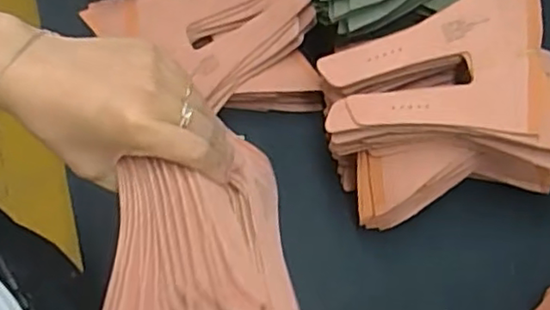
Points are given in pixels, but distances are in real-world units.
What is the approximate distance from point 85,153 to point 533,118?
1.121ft

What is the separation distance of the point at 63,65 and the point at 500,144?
334 mm

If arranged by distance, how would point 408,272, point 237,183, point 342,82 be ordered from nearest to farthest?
point 237,183 → point 342,82 → point 408,272

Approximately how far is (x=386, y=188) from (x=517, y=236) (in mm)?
151

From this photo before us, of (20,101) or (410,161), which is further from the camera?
(410,161)

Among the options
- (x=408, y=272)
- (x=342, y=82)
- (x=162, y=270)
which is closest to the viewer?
(x=162, y=270)

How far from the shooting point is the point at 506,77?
0.500 meters

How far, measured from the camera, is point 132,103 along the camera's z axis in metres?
0.367

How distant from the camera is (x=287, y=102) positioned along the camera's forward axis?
65.3 cm

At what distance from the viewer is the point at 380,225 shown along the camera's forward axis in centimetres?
57.6

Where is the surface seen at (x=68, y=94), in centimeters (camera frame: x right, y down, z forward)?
(-11.4, -3.4, 37.0)

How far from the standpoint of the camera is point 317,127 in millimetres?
649

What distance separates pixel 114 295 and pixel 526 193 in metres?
0.416

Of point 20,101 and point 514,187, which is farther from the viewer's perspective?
point 514,187

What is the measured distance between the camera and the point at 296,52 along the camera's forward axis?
0.646 meters

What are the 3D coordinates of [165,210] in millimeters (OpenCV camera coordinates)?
(-63, 33, 372)

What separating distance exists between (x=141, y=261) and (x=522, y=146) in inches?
12.51

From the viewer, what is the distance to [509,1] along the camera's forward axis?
0.522 metres

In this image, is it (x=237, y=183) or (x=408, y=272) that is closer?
(x=237, y=183)

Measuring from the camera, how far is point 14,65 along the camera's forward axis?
14.71 inches

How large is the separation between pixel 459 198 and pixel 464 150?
0.085 meters

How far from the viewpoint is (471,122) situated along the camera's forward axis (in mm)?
492

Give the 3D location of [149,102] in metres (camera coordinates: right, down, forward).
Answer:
(-0.071, -0.030, 0.372)
